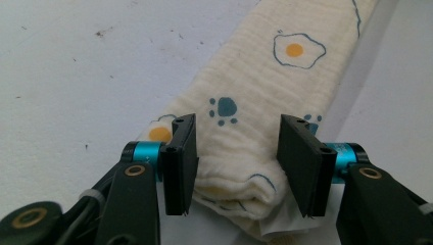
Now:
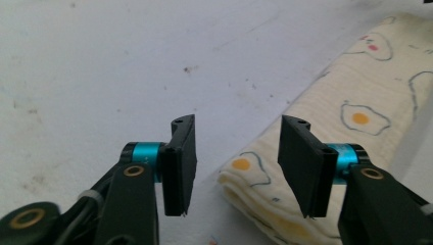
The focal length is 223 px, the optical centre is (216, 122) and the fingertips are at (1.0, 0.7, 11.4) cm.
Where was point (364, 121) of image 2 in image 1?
[298, 53]
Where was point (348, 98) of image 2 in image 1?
[282, 27]
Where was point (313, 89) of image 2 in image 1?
[242, 22]
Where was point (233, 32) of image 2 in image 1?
out of view
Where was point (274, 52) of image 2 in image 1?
out of view
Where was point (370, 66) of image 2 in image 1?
out of view
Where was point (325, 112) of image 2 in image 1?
[254, 49]
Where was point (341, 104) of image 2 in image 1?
[274, 36]
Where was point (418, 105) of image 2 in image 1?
[361, 19]
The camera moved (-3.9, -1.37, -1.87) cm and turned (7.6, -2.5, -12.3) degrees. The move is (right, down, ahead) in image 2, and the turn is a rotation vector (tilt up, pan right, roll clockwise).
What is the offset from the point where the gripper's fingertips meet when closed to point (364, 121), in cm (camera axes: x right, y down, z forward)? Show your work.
In image 1: (298, 53)
Lens distortion: small
With the camera's turn undone = (298, 53) rotated by (-7.6, 2.5, 12.3) degrees = (317, 103)
Parallax in x = 317 − 364 = -47 px
Pixels from centre = 317 − 216 = 101 px
Depth = (focal length × move right − pixels from centre × move ahead) ÷ parallax = (223 × (-3.9) − 101 × (-1.87)) ÷ (-47) = (-869.7 − (-188.87)) ÷ (-47) = -680.83 ÷ (-47) = 14.5 cm
Right of the camera = (x − centre x) × depth ÷ focal length = (364 − 216) × 14.5 ÷ 223 = 9.6 cm
Down from the camera = (y − centre y) × depth ÷ focal length = (121 − 122) × 14.5 ÷ 223 = -0.1 cm
Offset = (right, down, depth) − fingertips = (9.6, -0.1, 14.5) − (1.0, 0.7, 11.4) = (8.6, -0.8, 3.1) cm
Between the fingers? no
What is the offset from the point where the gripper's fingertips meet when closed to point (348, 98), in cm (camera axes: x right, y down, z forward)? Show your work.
In image 1: (282, 27)
Lens distortion: small
With the camera's turn undone = (282, 27) rotated by (-7.6, 2.5, 12.3) degrees = (305, 75)
Parallax in x = 305 − 348 = -43 px
Pixels from centre = 305 − 216 = 89 px
Depth = (focal length × move right − pixels from centre × move ahead) ÷ parallax = (223 × (-3.9) − 89 × (-1.87)) ÷ (-43) = (-869.7 − (-166.43)) ÷ (-43) = -703.27 ÷ (-43) = 16.4 cm
Right of the camera = (x − centre x) × depth ÷ focal length = (348 − 216) × 16.4 ÷ 223 = 9.7 cm
Down from the camera = (y − centre y) × depth ÷ focal length = (98 − 122) × 16.4 ÷ 223 = -1.8 cm
Offset = (right, down, depth) − fingertips = (9.7, -1.8, 16.4) − (1.0, 0.7, 11.4) = (8.7, -2.5, 5.0) cm
Between the fingers? no
